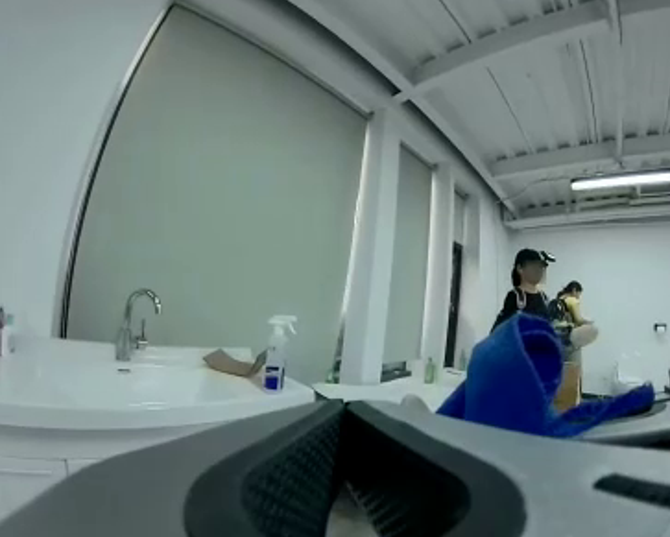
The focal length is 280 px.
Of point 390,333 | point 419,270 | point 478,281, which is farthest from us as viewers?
point 478,281

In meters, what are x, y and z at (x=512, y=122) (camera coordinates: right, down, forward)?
(1.815, -1.516, 2.374)

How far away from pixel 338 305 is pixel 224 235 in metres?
0.911

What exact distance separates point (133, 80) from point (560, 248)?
5036 millimetres

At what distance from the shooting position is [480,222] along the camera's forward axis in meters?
3.290

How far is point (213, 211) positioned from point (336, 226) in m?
0.852

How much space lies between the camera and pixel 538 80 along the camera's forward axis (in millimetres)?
1753

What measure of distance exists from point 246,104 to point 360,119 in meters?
1.028

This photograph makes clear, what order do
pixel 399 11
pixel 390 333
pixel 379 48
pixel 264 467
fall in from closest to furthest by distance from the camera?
pixel 264 467
pixel 399 11
pixel 379 48
pixel 390 333

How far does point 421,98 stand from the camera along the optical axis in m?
2.046

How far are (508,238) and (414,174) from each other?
2.510 meters

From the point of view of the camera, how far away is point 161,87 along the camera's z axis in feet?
3.650

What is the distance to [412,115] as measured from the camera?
228.6cm

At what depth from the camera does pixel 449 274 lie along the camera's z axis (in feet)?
8.714

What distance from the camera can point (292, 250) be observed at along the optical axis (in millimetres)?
1663

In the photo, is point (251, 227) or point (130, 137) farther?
point (251, 227)

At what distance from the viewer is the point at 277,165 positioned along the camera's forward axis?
1590 millimetres

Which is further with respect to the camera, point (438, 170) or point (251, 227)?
point (438, 170)

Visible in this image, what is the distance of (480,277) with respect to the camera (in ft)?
10.467

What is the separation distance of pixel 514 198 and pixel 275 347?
4323 mm

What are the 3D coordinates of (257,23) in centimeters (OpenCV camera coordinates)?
(-48.1, -148.4, 133.6)

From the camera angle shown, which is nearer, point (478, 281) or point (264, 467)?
point (264, 467)

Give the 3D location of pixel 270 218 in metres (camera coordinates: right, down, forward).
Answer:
(-0.370, -0.285, 1.559)
